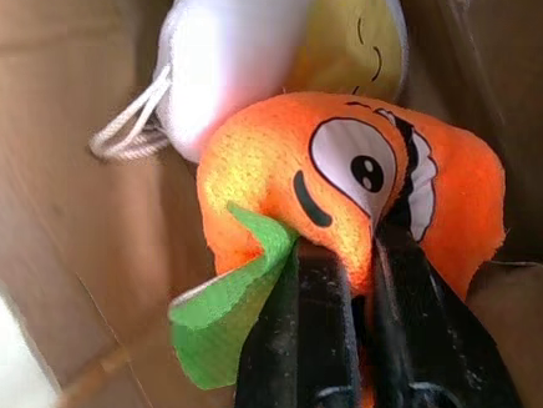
camera range to the spot at (335, 376) (millimetres) ... 63
camera range to the spot at (309, 191) (millimetres) ... 87
camera range to the spot at (414, 256) (millimetres) ... 80
camera range to the spot at (249, 226) (millimetres) ... 92
